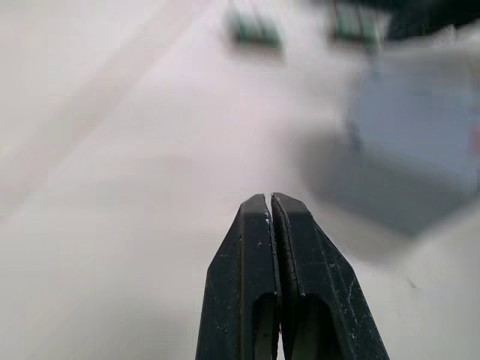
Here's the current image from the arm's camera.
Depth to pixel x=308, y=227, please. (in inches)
I'd say 2.8 inches.
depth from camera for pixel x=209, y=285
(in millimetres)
I'd say 61 millimetres.
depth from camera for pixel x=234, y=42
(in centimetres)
About 27.4 centimetres from the camera.
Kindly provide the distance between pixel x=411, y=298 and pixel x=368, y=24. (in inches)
Around 10.3 inches.
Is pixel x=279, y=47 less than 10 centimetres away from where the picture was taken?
Nope.
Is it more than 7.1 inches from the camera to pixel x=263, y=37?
Yep.
